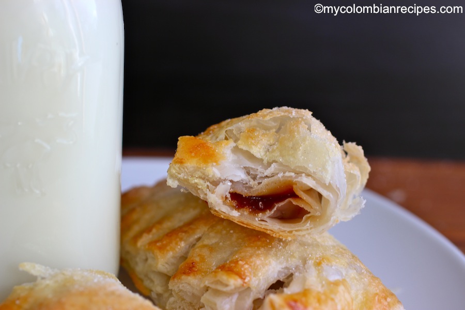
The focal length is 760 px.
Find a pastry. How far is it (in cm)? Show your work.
Location: (273, 172)
Endpoints: (173, 158), (364, 184)
Span in pixels = √((364 − 173)² + (184 − 158)²) = 193 px
Real span ≈ 6.0 cm
Distance = focal length × real span / span in pixels = 760 × 6.0 / 193 = 23.6 cm
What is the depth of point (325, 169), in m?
0.231
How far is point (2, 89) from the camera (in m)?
0.216
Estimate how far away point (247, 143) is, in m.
0.238
